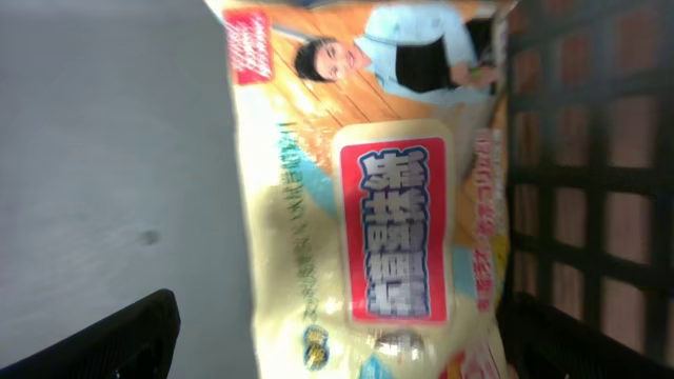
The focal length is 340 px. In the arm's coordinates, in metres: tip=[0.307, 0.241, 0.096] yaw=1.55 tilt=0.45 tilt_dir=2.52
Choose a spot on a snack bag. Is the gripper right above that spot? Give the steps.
Snack bag: at (340, 287)
Where the gripper would land: (306, 261)
Offset right in the image ≈ 0.013 m
Offset up in the image ≈ -0.011 m
Image right, in the arm's axes = (cos(yaw), sin(yaw)) = (cos(1.55), sin(1.55)) = (0.021, 1.000)
Image up, in the arm's axes = (-sin(yaw), cos(yaw)) = (-1.000, 0.021)
Move = offset right * image right + offset up * image up = 0.013 * (0.021, 1.000) + (-0.011) * (-1.000, 0.021) = (0.011, 0.013) m
New position = tip + move = (0.307, 0.241) + (0.011, 0.013) = (0.318, 0.254) m
Distance to move = sqrt(0.011^2 + 0.013^2) = 0.017 m
Lined up (within 0.02 m)? 0.017 < 0.02, so yes
